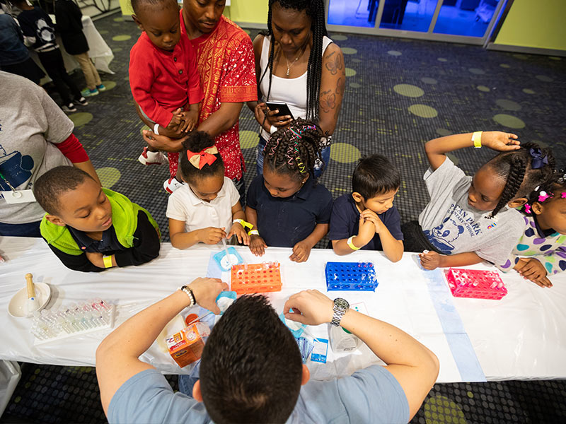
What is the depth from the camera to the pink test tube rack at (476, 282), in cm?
110.7
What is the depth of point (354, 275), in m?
1.116
